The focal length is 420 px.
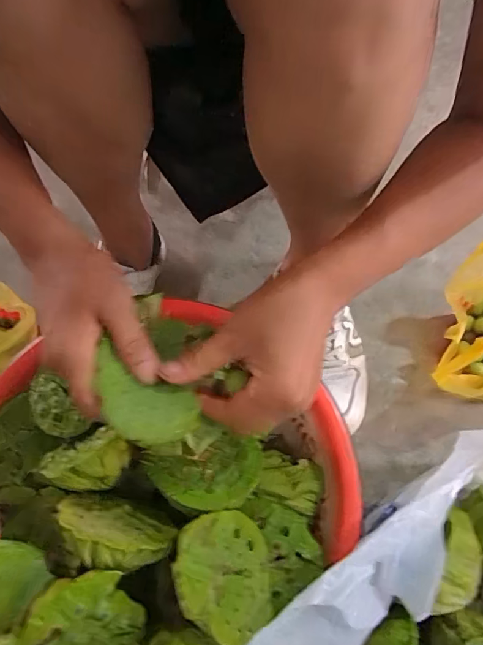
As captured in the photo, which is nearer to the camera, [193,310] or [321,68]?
[321,68]

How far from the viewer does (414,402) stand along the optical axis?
0.521 metres

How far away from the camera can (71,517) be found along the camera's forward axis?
11.43 inches

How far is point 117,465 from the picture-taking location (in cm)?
33.2

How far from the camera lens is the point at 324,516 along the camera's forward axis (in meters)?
0.372

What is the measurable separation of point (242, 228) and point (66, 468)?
1.442 ft

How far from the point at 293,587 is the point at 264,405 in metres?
0.176

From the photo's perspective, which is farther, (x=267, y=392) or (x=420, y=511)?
(x=420, y=511)

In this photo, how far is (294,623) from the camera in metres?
0.259

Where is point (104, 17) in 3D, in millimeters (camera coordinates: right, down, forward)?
(-76, -164, 232)

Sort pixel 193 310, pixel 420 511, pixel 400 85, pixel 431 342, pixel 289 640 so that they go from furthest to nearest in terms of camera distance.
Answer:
pixel 431 342, pixel 193 310, pixel 420 511, pixel 289 640, pixel 400 85

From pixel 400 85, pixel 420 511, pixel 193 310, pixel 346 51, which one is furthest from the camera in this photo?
pixel 193 310

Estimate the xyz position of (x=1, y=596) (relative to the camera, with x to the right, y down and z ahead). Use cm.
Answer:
(-17.3, 19.7, 27.8)

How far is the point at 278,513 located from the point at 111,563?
14.2cm

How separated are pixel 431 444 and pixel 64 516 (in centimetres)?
40.1

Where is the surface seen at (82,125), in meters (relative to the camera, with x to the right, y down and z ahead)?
(-0.111, -0.135, 0.291)

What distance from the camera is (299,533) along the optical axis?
0.344m

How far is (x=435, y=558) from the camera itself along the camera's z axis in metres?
0.281

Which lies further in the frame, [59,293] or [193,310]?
[193,310]

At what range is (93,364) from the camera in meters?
0.255

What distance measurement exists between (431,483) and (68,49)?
351 mm

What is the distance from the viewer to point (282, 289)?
0.266 meters

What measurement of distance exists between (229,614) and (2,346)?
1.139 feet
